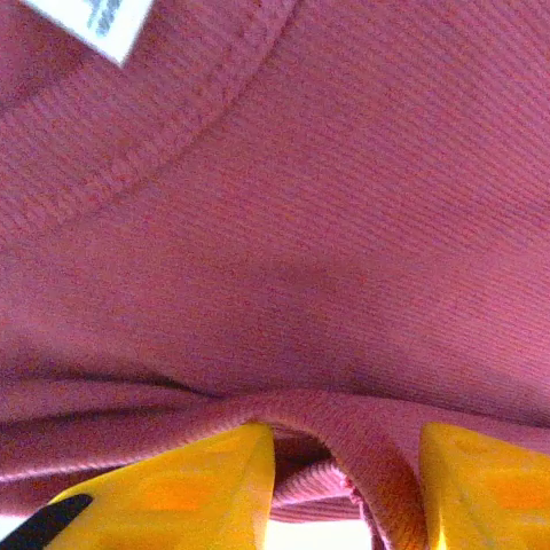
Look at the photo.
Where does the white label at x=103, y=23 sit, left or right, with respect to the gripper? Left.
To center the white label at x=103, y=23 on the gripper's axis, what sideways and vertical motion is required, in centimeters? 3.7 centimeters left; 7.7 centimeters up.
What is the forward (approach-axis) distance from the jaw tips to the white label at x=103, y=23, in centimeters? 0.9 centimeters.
